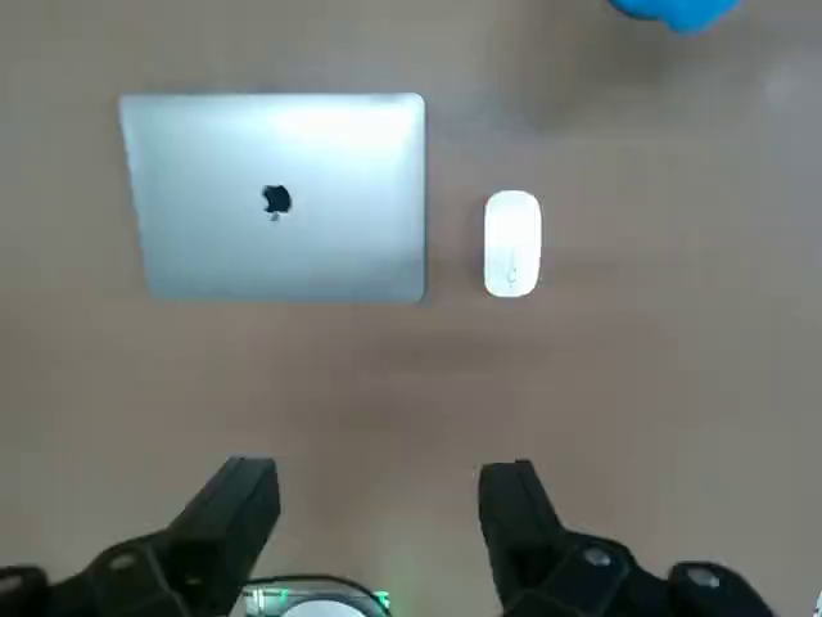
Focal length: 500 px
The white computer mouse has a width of 0.060 m.
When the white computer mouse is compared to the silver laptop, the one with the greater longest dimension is the silver laptop.
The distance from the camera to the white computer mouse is 0.517 m.
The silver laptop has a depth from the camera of 0.517 m.
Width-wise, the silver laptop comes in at 0.211 m.
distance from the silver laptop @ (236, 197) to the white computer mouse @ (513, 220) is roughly 0.289 m
